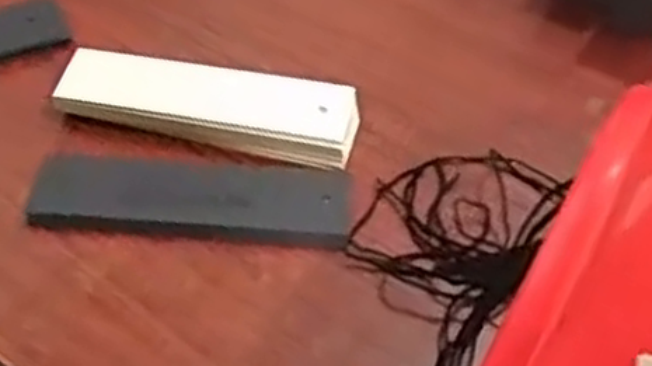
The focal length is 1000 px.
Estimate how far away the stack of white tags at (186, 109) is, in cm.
42.2
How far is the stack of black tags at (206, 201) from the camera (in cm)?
39.6
